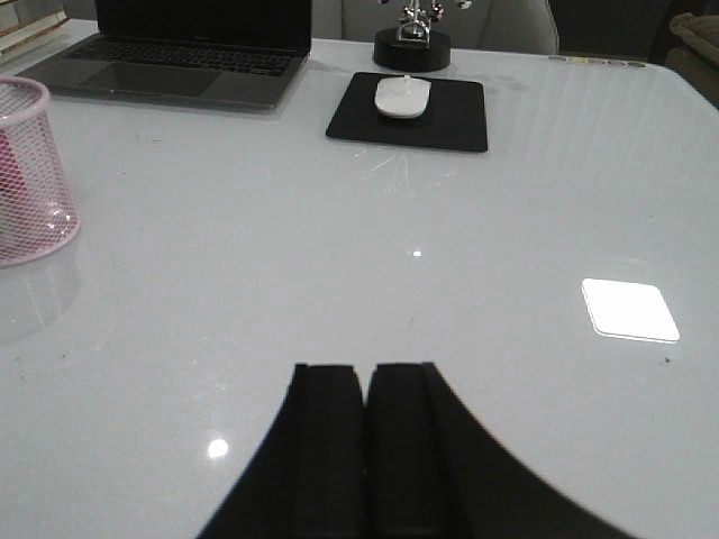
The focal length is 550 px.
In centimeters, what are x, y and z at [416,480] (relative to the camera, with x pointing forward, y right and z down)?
(8.3, 0.9, 3.3)

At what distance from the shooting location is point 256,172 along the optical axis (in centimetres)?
49.3

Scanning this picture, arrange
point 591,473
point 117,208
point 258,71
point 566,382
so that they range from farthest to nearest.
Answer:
1. point 258,71
2. point 117,208
3. point 566,382
4. point 591,473

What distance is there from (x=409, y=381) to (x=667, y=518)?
215mm

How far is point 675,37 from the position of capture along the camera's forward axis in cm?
159.9

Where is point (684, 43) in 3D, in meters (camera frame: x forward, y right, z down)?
(1.447, 0.853, -0.554)

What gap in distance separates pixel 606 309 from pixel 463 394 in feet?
0.423

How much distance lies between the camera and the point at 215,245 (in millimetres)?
402

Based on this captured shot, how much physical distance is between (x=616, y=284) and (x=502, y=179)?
0.156 m

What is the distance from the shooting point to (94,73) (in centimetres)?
64.7

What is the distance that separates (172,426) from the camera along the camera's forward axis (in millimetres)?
278

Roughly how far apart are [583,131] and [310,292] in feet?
1.292

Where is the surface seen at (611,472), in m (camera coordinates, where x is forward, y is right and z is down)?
(0.269, 0.123, 0.104)

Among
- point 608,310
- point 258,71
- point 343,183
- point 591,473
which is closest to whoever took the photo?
point 591,473

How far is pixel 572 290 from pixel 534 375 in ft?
0.295

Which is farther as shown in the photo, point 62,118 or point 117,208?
point 62,118

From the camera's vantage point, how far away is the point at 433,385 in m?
0.104

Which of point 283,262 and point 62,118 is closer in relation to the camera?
point 283,262

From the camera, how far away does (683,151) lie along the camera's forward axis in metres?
0.570

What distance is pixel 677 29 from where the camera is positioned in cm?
147.5

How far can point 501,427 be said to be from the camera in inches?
11.27

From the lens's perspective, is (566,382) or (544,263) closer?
(566,382)

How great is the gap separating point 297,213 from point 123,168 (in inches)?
6.62
